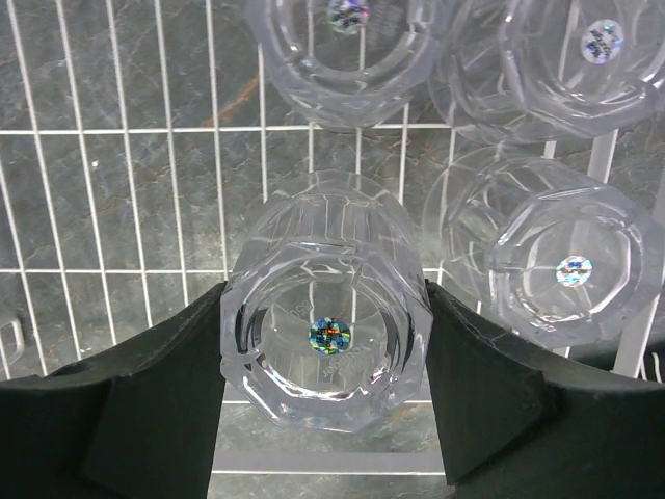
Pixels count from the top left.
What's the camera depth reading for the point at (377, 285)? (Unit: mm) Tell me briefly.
119 mm or so.
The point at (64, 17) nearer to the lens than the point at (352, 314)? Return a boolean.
false
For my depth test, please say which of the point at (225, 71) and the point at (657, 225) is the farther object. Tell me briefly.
The point at (225, 71) is further.
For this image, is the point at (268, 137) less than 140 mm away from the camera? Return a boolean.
false
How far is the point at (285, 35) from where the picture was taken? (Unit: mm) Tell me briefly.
Approximately 133 mm.
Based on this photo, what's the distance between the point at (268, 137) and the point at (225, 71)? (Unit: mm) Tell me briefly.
I get 49 mm.
